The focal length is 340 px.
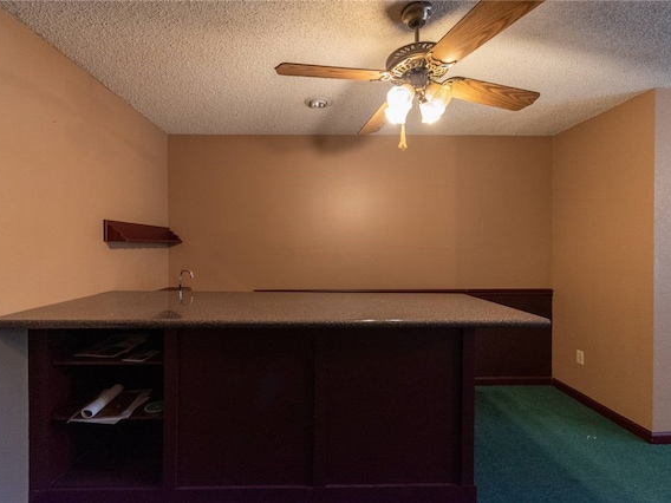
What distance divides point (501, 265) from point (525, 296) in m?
0.37

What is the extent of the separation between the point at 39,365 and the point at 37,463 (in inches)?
18.2

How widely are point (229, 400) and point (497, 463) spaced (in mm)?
1648

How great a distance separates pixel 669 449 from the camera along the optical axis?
7.41ft

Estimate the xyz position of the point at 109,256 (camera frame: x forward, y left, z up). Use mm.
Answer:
(2193, 1517, -36)

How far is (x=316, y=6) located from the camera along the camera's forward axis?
147cm

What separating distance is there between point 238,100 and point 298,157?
0.87m

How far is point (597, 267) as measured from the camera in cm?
278

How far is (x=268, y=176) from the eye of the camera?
3178 mm

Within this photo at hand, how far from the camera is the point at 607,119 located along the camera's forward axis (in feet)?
8.83

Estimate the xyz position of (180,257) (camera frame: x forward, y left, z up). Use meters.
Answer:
(3.14, 1.48, -0.06)

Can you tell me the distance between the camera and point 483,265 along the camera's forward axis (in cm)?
328

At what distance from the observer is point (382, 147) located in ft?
10.6

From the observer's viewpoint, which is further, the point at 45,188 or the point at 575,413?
the point at 575,413

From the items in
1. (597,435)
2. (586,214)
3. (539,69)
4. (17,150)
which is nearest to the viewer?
(17,150)

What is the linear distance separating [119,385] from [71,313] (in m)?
0.59

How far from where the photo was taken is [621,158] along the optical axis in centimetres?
257

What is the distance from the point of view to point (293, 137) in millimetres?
3176

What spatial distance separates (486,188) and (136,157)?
307 cm

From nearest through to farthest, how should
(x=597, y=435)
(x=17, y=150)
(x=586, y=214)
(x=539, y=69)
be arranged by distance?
1. (x=17, y=150)
2. (x=539, y=69)
3. (x=597, y=435)
4. (x=586, y=214)

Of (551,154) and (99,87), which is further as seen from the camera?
(551,154)

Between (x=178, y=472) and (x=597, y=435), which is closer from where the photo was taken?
(x=178, y=472)

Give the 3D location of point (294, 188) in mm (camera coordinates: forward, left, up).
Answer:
(3194, 393, 602)
